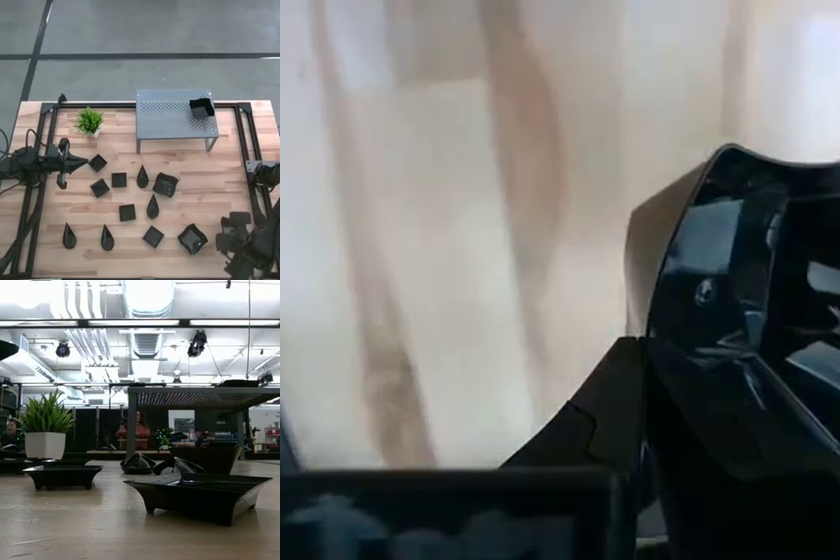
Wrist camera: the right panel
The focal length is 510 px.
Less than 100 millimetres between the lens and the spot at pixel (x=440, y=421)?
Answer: No
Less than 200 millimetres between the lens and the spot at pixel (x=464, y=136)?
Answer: Yes
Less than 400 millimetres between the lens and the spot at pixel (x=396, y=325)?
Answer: Yes
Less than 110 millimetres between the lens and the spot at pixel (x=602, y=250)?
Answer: No
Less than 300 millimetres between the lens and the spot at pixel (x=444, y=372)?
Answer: Yes
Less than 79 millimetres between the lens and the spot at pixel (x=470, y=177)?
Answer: No
